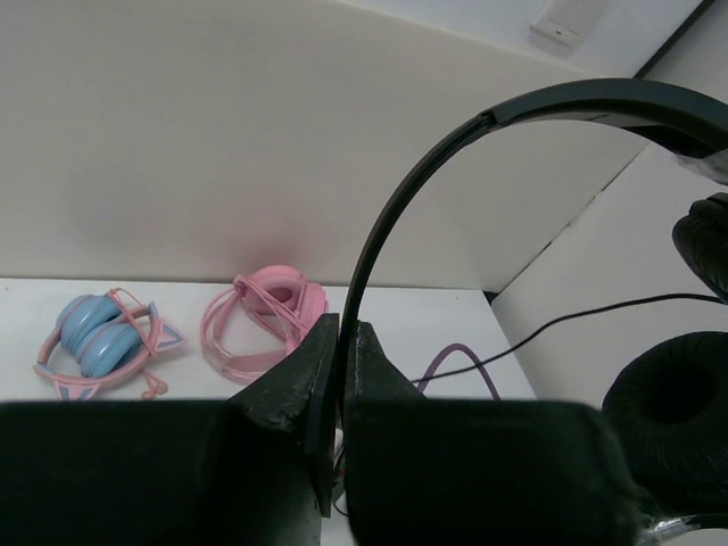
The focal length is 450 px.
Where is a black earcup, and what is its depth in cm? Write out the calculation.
Pixel: (666, 404)
Endpoints: (665, 341), (665, 509)
Apparent size = 509 - 341 = 168 px
Actual size ≈ 5.7 cm
Depth = focal length × actual size / apparent size = 450 × 5.7 / 168 = 15.3 cm
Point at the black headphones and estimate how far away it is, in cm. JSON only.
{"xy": [673, 438], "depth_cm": 14.4}
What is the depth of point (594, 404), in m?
0.899
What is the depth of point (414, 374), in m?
0.858
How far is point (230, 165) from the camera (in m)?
0.594
